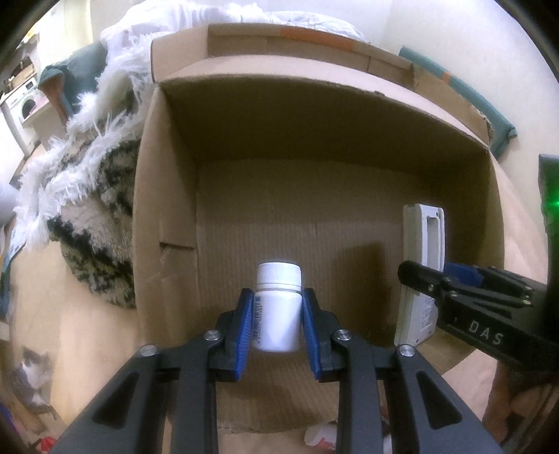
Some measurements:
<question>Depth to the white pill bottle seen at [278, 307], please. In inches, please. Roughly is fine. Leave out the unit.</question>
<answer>4</answer>
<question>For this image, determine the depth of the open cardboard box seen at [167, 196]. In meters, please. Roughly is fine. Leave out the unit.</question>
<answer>0.11</answer>
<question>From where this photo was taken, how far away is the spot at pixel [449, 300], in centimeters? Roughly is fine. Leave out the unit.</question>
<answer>8</answer>
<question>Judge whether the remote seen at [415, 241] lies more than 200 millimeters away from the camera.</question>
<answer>Nope</answer>
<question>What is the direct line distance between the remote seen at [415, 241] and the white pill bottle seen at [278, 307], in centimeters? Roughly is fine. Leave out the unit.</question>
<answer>12</answer>
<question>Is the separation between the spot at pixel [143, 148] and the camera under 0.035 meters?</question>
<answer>Nope</answer>
